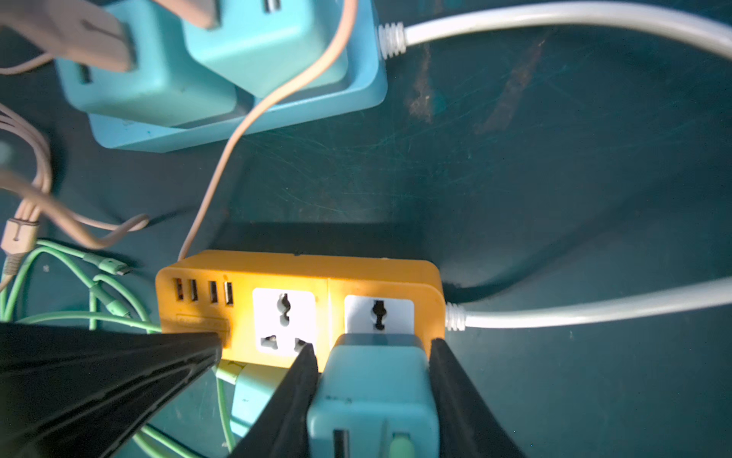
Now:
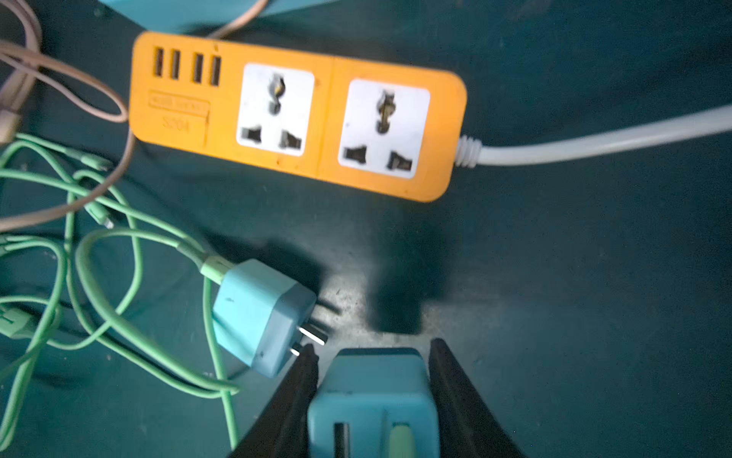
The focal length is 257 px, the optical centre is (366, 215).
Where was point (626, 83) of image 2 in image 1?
[584, 189]
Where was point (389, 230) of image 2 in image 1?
hidden
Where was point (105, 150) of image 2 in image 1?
[120, 253]
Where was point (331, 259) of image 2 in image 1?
hidden
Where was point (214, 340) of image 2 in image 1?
[233, 433]
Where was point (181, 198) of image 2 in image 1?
hidden
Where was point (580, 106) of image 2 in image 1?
[544, 209]
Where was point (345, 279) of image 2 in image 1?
hidden
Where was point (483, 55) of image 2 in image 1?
[453, 166]
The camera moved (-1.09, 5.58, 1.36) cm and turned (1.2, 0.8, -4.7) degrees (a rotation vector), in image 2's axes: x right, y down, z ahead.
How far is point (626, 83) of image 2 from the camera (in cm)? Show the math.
In image 1: (584, 189)
Lens distortion: small, but non-square pixels can throw off triangulation
Estimated depth ≈ 11.8 cm
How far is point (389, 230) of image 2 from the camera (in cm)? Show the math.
In image 1: hidden, so can't triangulate
Estimated depth ≈ 14.3 cm
